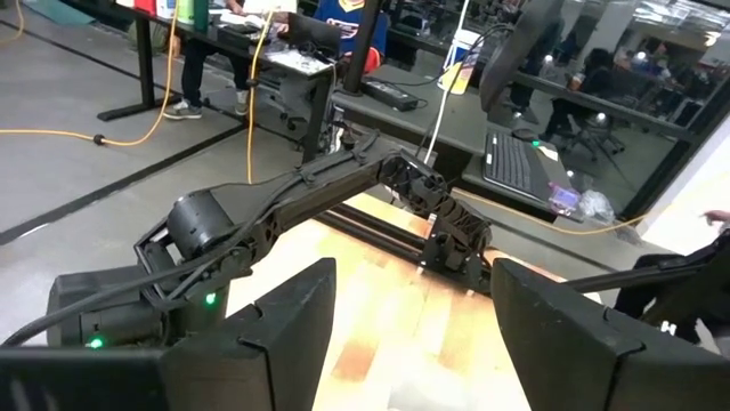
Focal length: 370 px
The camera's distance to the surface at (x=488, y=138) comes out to 1.33 m.
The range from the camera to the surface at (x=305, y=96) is 2.64 m.
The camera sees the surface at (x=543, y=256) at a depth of 2.63 m.
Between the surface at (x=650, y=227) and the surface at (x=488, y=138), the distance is 2.44 m.
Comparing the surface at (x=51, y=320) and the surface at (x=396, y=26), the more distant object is the surface at (x=396, y=26).
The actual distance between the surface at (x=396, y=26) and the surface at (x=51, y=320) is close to 3.57 m.
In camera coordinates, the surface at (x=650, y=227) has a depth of 2.91 m.
